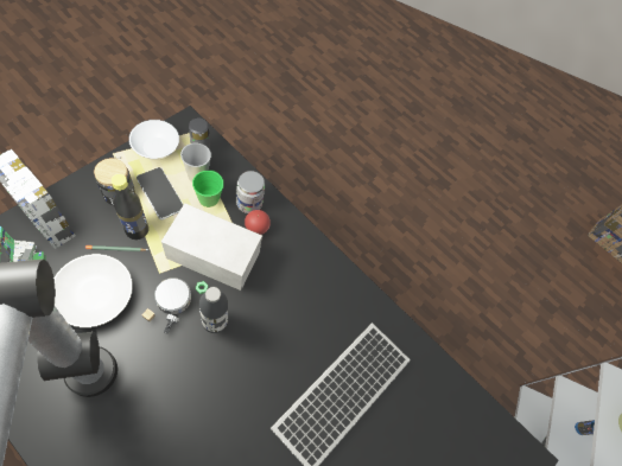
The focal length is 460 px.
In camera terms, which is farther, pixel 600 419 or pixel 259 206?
pixel 600 419

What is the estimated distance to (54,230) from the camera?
107.7 cm

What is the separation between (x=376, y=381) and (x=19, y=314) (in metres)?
0.778

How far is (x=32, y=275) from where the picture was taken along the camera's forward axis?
0.613 metres

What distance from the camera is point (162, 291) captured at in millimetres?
1091

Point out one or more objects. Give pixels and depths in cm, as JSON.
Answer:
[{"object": "bowl", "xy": [91, 289], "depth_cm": 109.5}, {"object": "keyboard", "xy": [340, 397], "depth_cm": 106.6}]

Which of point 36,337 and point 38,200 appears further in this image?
point 38,200

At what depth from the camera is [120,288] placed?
1.102 m

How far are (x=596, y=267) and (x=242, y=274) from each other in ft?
6.618

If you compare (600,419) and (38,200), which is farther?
(600,419)

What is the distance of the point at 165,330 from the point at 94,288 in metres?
0.208

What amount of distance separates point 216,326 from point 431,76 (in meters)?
2.256

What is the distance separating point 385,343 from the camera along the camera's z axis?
3.752 ft

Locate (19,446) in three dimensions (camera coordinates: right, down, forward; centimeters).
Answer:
(-60.5, 44.4, 92.5)

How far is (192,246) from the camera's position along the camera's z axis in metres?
1.088

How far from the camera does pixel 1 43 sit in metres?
2.346

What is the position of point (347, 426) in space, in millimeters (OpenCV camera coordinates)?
(82, 444, 1036)

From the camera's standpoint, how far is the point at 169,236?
3.574 feet
